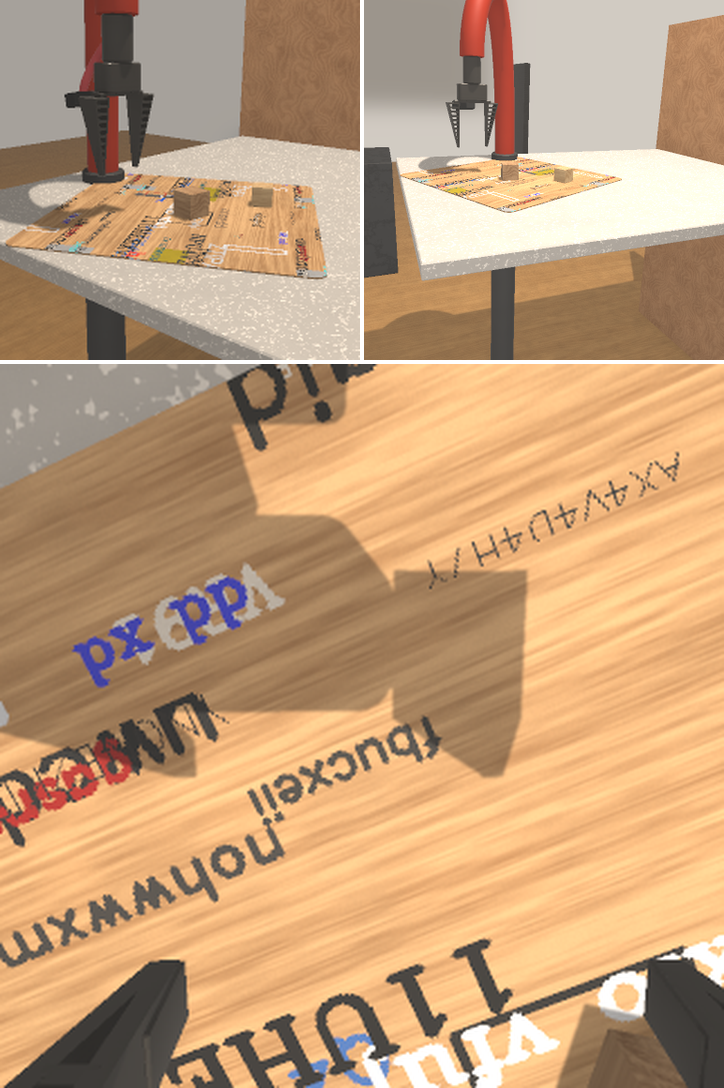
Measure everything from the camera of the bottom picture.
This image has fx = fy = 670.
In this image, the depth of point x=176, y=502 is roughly 6.6 inches.
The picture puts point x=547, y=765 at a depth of 7.1 inches.
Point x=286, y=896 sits 7.5 inches from the camera.
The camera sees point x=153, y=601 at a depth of 6.8 inches.
